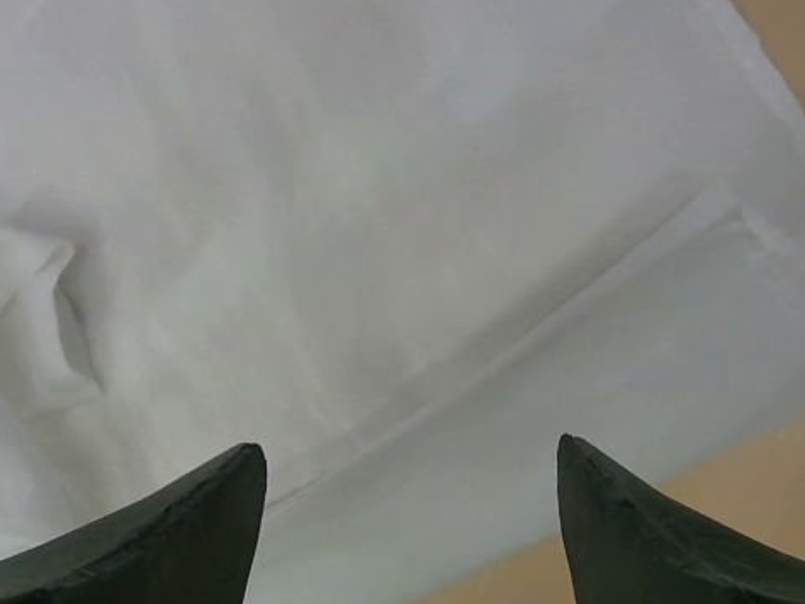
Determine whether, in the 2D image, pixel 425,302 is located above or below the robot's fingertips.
above
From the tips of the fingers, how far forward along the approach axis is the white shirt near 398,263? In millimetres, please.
around 105 mm
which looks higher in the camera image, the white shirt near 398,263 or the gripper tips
the white shirt near 398,263
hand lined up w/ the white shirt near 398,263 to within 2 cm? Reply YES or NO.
NO
